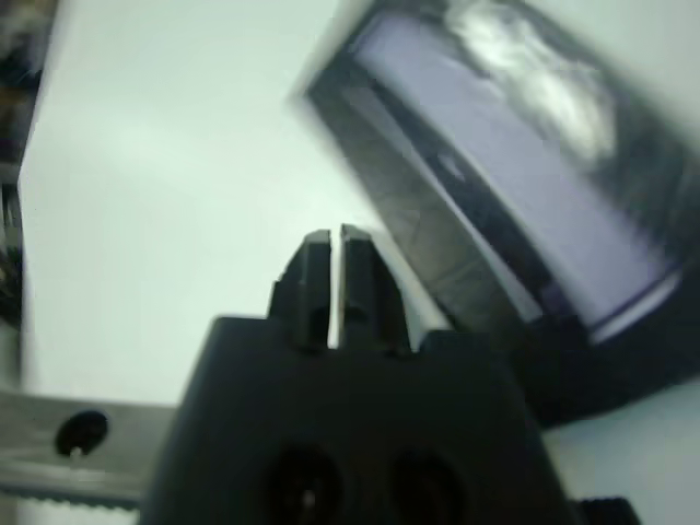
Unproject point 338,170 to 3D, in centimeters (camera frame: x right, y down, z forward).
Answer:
(0.2, -4.1, 14.1)

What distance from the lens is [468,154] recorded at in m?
0.108

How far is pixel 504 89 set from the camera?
10.2 cm

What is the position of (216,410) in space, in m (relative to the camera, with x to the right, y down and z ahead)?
(-0.016, 0.020, 0.044)

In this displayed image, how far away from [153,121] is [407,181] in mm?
216

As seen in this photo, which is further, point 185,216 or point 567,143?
point 185,216

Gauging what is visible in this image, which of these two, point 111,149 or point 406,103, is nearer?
point 406,103

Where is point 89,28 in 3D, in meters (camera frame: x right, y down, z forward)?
(-0.257, -0.247, 0.328)

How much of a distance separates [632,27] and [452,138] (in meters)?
0.054

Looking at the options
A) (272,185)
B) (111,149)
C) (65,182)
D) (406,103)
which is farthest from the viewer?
(65,182)

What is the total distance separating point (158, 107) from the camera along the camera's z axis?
238mm

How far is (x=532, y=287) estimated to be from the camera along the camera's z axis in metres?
0.095

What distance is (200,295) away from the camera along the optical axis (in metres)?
0.195

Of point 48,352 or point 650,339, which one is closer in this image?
point 650,339

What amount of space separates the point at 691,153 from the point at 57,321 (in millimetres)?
462

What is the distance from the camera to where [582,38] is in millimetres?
90

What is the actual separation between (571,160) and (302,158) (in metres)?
0.106

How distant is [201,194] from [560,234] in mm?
188

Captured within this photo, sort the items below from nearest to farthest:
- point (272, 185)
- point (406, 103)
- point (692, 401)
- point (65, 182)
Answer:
point (692, 401) < point (406, 103) < point (272, 185) < point (65, 182)

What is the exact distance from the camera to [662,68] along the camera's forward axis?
80mm

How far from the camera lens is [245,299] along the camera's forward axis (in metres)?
0.172

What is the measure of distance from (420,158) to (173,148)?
18.3 cm

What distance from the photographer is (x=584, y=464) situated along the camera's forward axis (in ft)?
0.283
